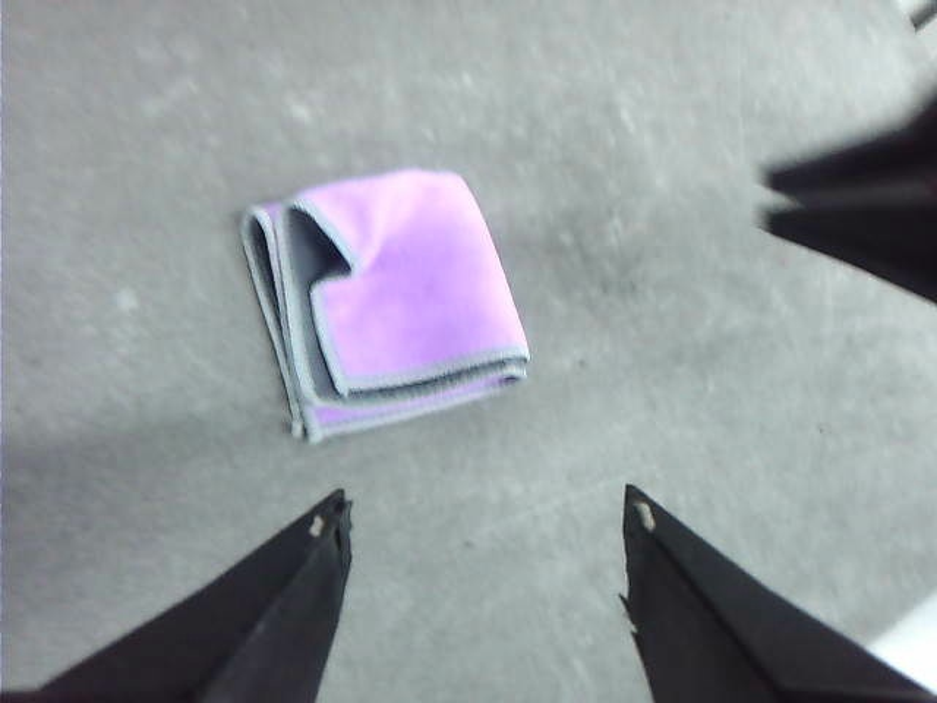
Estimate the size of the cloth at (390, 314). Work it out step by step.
Actual size ≈ 12.7 cm
Opposite edges: (354, 179), (417, 415)
Size in the image = √((417 − 354)² + (415 − 179)²) = 244 px
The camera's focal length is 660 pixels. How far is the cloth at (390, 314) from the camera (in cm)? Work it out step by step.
Distance from the camera = focal length × actual size ÷ size in the image = 660 × 12.7 ÷ 244 = 34.4 cm
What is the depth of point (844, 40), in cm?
73.7
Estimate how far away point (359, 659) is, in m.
0.282
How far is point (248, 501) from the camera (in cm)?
28.5
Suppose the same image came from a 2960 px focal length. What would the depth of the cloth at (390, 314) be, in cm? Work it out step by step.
Distance from the camera = focal length × actual size ÷ size in the image = 2960 × 12.7 ÷ 244 = 154.1 cm
